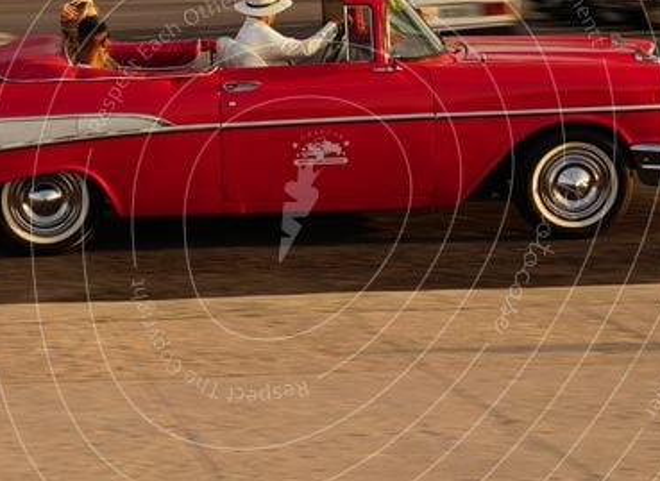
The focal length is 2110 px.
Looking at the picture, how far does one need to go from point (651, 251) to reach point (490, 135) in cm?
105

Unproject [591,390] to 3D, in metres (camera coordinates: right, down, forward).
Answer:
(0.97, 0.56, 7.81)

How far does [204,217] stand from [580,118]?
2.23 metres

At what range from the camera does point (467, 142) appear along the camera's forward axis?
11.2 metres

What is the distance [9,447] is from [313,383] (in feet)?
4.55

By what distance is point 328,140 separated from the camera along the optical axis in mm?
11022

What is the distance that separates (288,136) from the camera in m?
11.0

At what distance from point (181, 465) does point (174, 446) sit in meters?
0.25

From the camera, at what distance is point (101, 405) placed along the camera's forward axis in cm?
771

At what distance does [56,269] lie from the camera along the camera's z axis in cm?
1099

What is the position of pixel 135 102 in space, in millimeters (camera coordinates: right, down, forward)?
(-1009, -713, 10899)

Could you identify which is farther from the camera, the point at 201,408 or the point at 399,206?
the point at 399,206

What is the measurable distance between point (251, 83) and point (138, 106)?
60 cm

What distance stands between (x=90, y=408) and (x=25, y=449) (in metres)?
0.59

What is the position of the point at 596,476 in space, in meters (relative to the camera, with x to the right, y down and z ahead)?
(0.85, 0.75, 6.71)

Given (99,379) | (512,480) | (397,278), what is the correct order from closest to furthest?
1. (512,480)
2. (99,379)
3. (397,278)

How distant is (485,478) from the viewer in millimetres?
6728

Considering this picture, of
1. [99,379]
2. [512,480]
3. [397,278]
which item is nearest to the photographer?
[512,480]

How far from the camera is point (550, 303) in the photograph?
31.3 ft

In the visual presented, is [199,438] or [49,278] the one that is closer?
[199,438]

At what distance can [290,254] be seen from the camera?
11.3m

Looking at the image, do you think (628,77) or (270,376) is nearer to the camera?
(270,376)

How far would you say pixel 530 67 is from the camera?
11.2 meters
